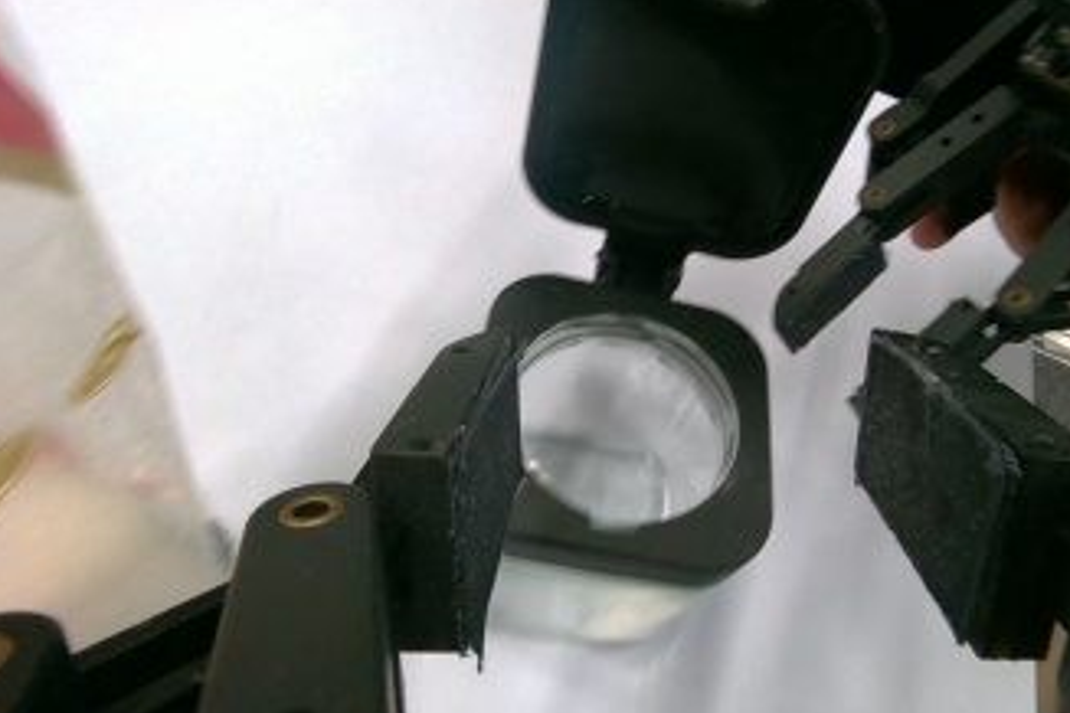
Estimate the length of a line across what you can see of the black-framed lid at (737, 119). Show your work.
True size ≈ 7.4 cm
Edges: (531, 119), (855, 119)
Size in pixels = 855 - 531 = 324 px
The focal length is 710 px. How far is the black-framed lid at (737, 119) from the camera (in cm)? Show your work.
Distance = focal length * true size / size in pixels = 710 * 7.4 / 324 = 16.2 cm
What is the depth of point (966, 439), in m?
0.078
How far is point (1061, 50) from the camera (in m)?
0.182
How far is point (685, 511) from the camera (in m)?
0.160
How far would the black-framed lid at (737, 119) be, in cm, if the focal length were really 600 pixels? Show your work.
Distance = focal length * true size / size in pixels = 600 * 7.4 / 324 = 13.7 cm
